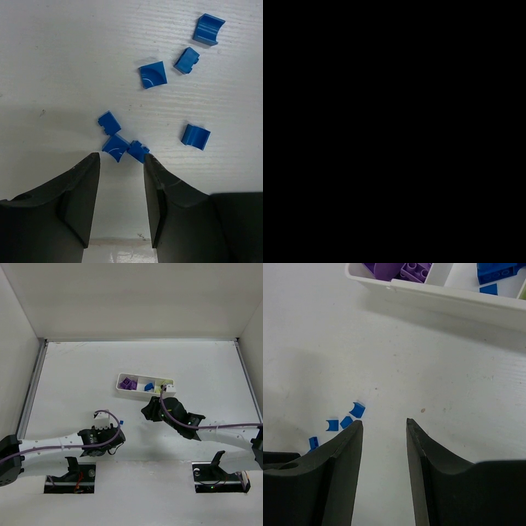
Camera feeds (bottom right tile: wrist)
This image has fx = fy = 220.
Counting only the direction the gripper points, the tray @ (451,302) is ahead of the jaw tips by 11 cm.
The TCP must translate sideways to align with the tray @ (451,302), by 6 cm right.
